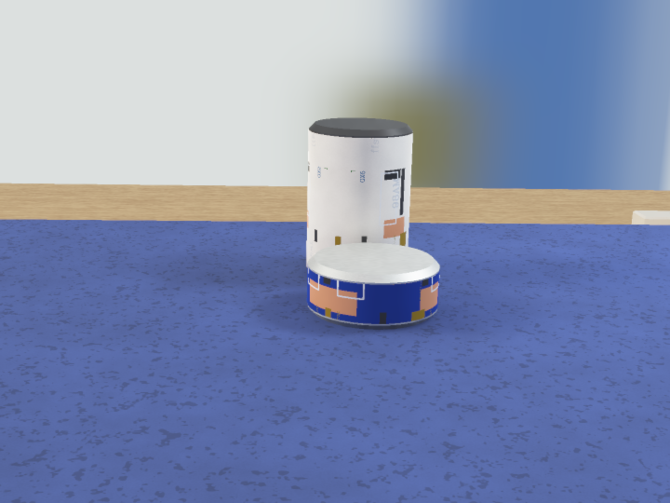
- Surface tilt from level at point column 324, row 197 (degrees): 90
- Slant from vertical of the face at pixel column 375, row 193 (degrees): 0
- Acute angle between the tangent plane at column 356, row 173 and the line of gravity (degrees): 0
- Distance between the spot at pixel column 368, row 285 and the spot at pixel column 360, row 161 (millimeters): 109
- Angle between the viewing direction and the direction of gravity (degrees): 75
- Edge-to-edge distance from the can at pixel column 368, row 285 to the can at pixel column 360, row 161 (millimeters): 7
